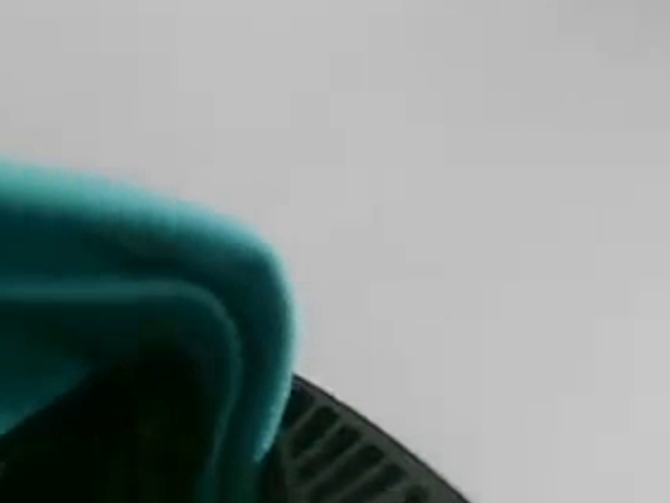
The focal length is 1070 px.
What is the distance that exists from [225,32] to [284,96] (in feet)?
0.242

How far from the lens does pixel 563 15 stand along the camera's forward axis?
881mm

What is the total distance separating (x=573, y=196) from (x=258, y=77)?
0.265m

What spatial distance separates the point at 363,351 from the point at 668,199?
261mm

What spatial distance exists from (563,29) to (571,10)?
0.016 meters

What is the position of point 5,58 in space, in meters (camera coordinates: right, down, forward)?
(-0.171, -0.100, 0.545)

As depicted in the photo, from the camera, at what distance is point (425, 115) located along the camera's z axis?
0.811m

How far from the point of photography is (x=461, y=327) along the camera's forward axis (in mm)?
742

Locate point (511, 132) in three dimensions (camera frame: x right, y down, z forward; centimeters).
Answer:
(13.4, -9.1, 82.0)

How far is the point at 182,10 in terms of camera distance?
0.609 m

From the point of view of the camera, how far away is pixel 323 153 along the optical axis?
0.745 m

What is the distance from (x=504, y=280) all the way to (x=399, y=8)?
0.666 feet

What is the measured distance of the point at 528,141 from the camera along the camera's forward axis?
81.8 centimetres

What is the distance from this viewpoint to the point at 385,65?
750 mm

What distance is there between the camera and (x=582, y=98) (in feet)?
2.755

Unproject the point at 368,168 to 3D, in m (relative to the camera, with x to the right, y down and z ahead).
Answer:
(0.025, -0.061, 0.787)

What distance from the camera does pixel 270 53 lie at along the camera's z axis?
0.669 meters
